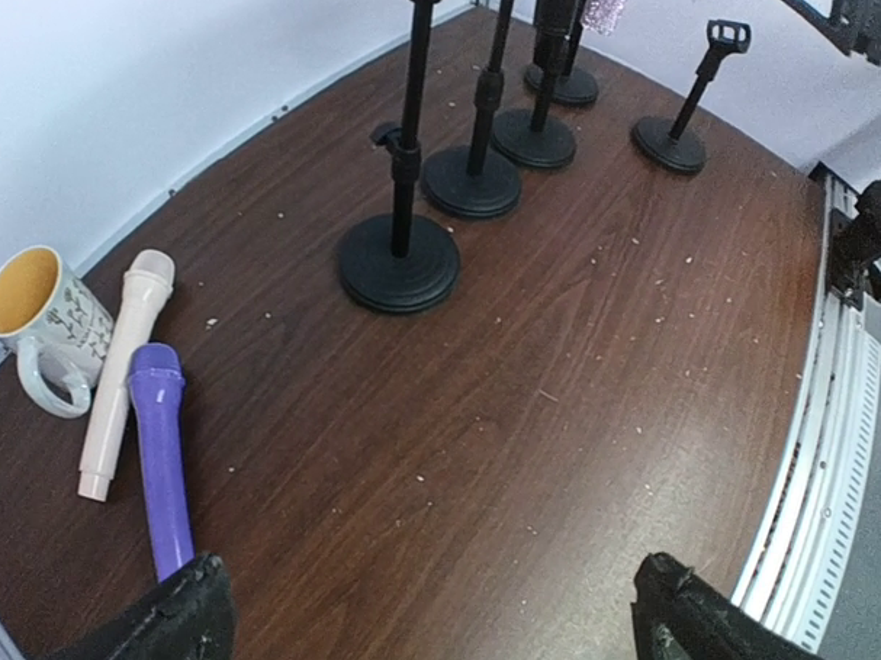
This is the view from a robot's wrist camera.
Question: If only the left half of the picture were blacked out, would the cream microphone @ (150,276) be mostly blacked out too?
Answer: yes

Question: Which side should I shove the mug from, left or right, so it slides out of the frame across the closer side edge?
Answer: right

